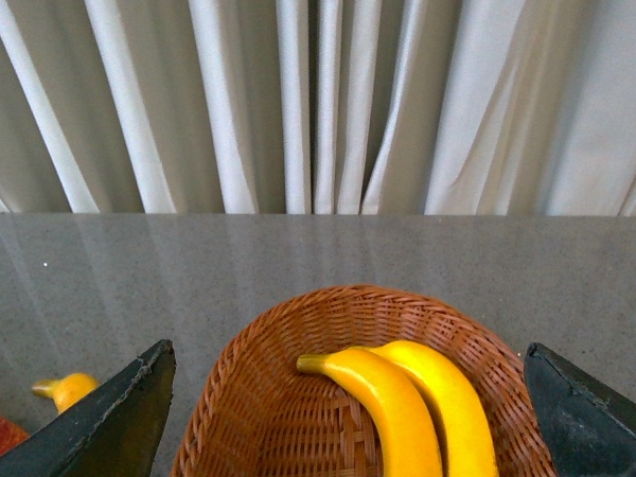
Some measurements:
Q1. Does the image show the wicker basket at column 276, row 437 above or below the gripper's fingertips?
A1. Below.

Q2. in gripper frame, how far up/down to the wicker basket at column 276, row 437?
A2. 21.2 centimetres down.

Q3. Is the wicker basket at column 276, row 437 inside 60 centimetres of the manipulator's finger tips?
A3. Yes.

